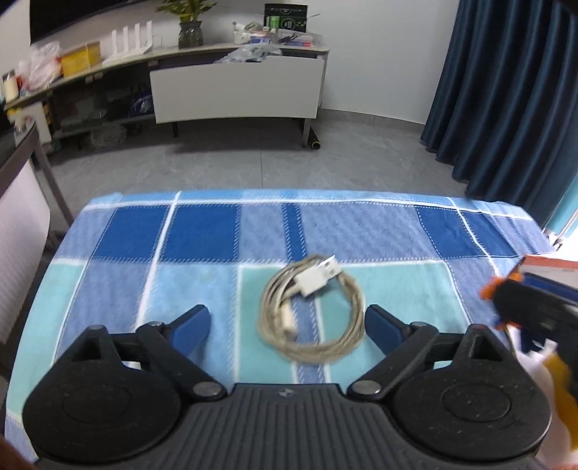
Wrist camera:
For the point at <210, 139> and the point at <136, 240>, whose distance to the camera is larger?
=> The point at <210, 139>.
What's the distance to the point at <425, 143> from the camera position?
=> 135.0 centimeters.
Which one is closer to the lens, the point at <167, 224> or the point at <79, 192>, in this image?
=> The point at <167, 224>.
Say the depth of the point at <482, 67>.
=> 78.0 centimeters.
